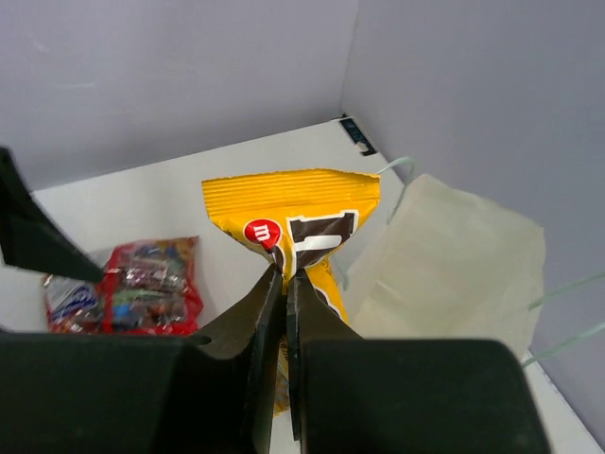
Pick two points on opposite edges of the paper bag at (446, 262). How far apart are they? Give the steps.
Actual size: about 14.7 cm
Opposite edges: (364, 251), (542, 276)
Size in the image = sqrt((542 - 364)^2 + (276 - 251)^2) = 180 px
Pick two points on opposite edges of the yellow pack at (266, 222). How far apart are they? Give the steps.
Actual size: about 5.0 cm
Opposite edges: (206, 207), (342, 243)
Size in the image = sqrt((342 - 206)^2 + (243 - 207)^2) = 141 px
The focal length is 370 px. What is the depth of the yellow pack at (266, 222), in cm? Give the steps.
Distance = focal length * actual size / size in the image = 370 * 5.0 / 141 = 13.1 cm
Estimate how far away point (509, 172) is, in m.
0.488
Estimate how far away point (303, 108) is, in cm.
77.5
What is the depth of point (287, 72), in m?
0.687
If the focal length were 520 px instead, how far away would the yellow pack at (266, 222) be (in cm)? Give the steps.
Distance = focal length * actual size / size in the image = 520 * 5.0 / 141 = 18.4 cm
